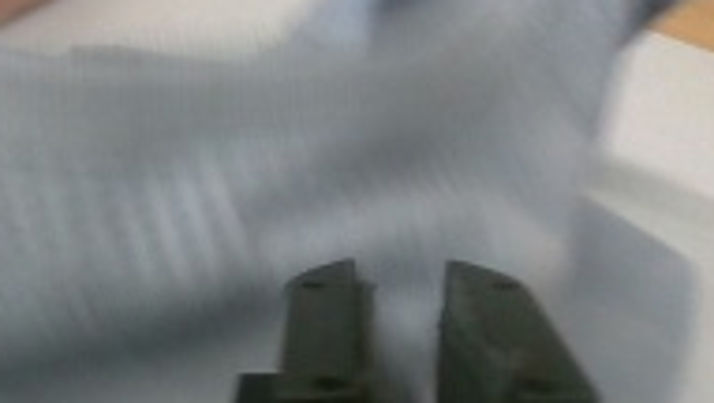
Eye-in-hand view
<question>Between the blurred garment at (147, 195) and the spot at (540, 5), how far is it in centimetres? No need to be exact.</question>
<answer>My estimate is 9 cm.</answer>
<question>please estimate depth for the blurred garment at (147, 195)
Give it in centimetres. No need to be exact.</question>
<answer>Estimated at 15 cm.</answer>
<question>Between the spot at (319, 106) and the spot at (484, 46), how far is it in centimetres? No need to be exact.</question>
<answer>The distance is about 4 cm.</answer>
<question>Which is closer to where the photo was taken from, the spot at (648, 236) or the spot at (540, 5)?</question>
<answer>The closer one is the spot at (540, 5).</answer>
